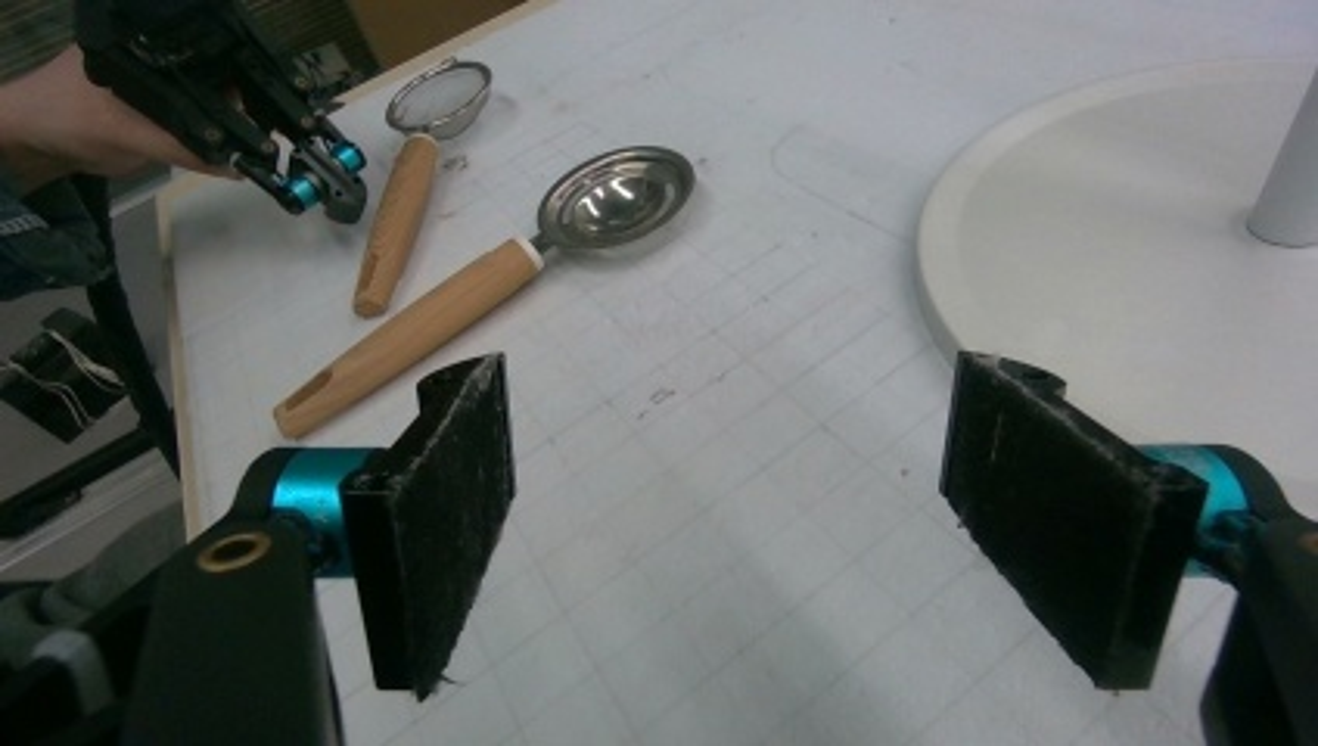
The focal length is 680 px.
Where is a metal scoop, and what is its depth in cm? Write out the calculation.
Location: (620, 194)
Opposite edges: (322, 371), (684, 158)
Size in pixels = sqrt((684 - 322)**2 + (371 - 158)**2) = 420 px
Real size ~ 17.8 cm
Distance = focal length * real size / size in pixels = 680 * 17.8 / 420 = 28.8 cm
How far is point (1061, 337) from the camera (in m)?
0.196
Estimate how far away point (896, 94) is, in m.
0.325
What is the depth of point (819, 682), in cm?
16.1
